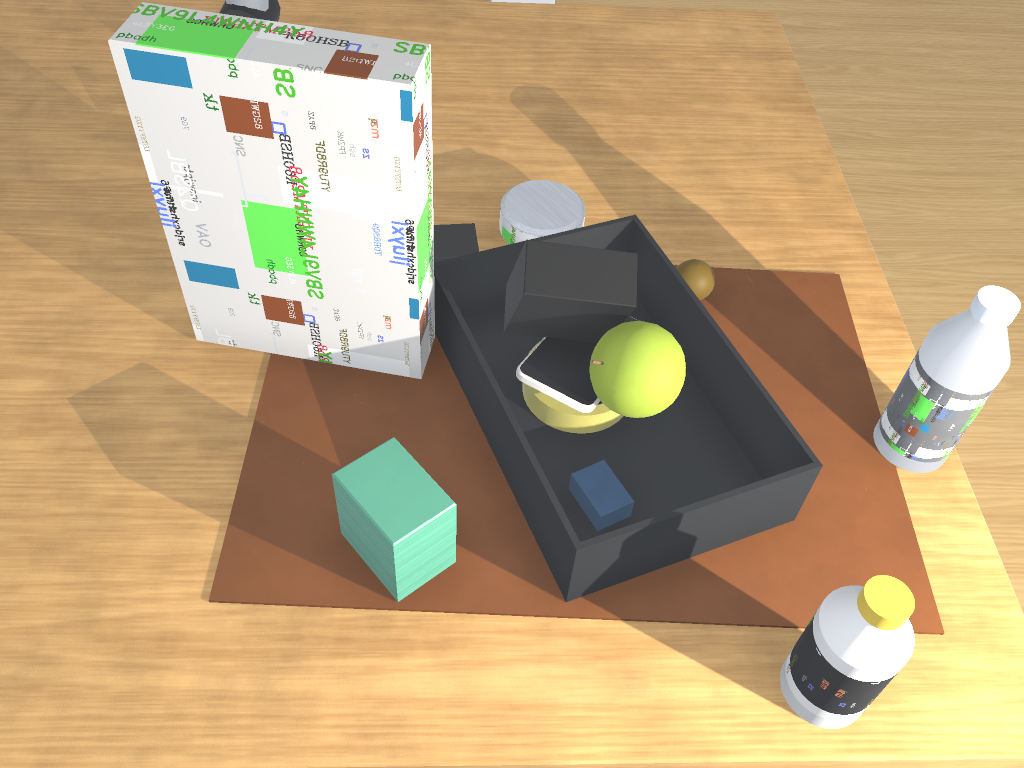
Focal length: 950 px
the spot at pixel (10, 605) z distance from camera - 67.3cm.
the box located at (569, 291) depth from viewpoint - 71.4cm.
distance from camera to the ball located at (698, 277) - 87.6cm.
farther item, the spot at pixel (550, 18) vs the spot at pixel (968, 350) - The spot at pixel (550, 18).
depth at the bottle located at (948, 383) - 70.9cm.
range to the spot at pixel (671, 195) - 101.3cm.
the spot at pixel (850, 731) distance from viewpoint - 64.6cm.
